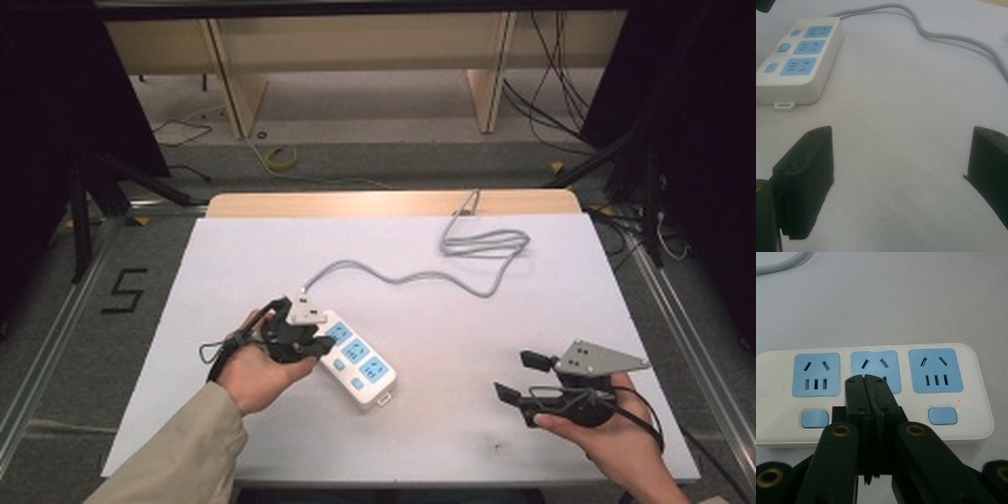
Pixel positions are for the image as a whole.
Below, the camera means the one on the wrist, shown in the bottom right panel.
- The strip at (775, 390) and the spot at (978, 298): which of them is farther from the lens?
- the spot at (978, 298)
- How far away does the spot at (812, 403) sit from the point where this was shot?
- approximately 15.4 cm
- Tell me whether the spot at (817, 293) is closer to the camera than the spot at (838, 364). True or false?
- false
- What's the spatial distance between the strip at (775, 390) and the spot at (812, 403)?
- approximately 3.0 cm
